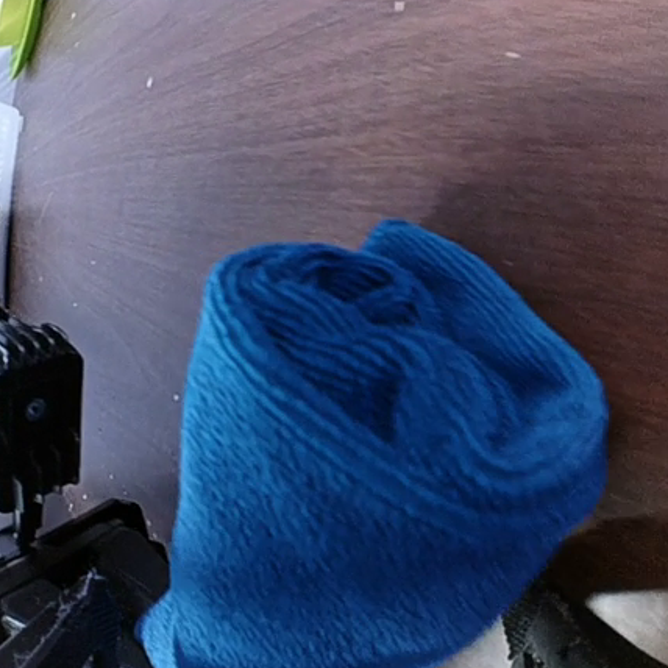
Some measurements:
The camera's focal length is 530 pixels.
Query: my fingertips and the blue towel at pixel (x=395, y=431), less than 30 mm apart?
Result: no
